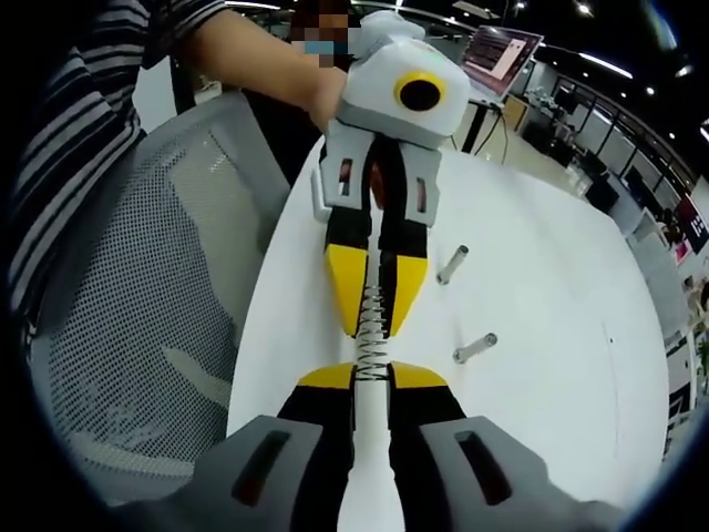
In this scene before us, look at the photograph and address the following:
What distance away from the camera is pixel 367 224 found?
0.414 feet

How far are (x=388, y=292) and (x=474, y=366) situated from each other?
6.06 inches

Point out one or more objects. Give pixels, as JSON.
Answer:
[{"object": "spring", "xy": [373, 327]}, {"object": "mesh chair", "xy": [145, 288]}]

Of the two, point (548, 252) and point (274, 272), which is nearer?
point (274, 272)

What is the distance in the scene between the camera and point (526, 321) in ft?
0.800

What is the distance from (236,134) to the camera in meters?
0.225

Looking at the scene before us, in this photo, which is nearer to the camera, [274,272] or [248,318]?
[248,318]

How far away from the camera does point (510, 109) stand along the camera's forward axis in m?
3.178

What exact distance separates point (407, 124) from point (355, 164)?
4.2cm

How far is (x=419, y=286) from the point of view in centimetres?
13.2

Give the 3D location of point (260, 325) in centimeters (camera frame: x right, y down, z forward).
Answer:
(-10.0, 6.0, 20.7)

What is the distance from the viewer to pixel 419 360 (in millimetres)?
206

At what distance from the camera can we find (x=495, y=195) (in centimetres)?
40.8

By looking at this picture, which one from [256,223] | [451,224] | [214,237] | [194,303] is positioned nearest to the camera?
[194,303]

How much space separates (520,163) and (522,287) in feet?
10.968

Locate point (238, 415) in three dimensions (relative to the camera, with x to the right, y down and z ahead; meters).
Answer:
(-0.109, 0.133, 0.151)

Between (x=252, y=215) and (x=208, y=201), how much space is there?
7.0 centimetres

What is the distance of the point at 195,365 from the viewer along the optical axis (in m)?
0.169
